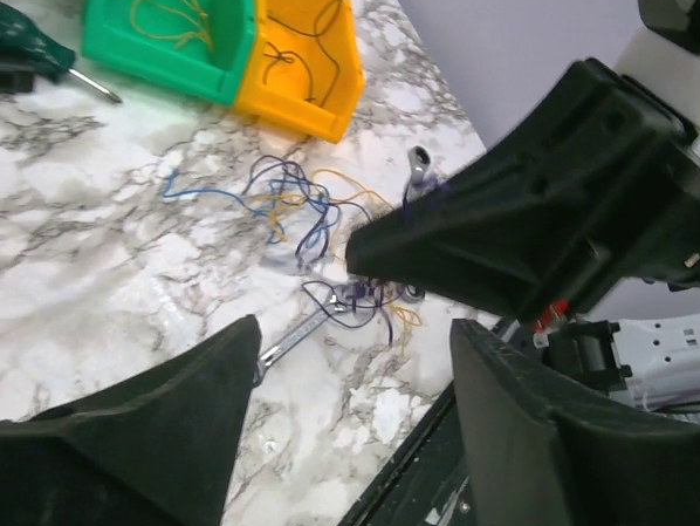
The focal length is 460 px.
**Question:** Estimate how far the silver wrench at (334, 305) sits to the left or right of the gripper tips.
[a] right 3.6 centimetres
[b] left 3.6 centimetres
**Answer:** b

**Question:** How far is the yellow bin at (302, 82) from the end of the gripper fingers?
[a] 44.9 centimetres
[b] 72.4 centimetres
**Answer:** a

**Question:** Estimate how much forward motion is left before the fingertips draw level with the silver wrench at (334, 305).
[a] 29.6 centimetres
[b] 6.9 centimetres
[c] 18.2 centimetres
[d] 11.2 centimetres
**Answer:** c

